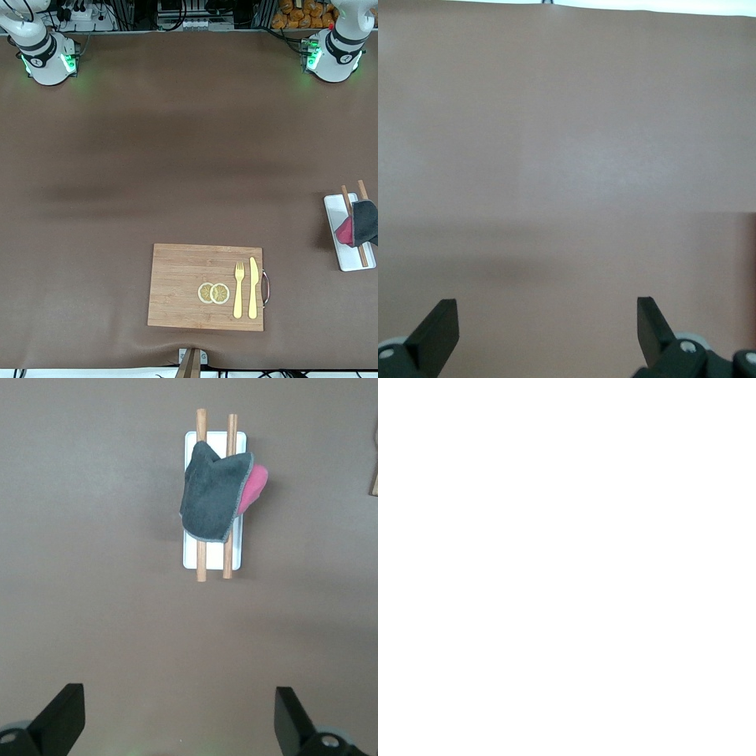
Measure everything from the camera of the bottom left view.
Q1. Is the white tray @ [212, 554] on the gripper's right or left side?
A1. right

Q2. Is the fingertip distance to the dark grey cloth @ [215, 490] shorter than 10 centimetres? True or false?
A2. false

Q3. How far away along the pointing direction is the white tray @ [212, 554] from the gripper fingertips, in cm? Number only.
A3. 42.6

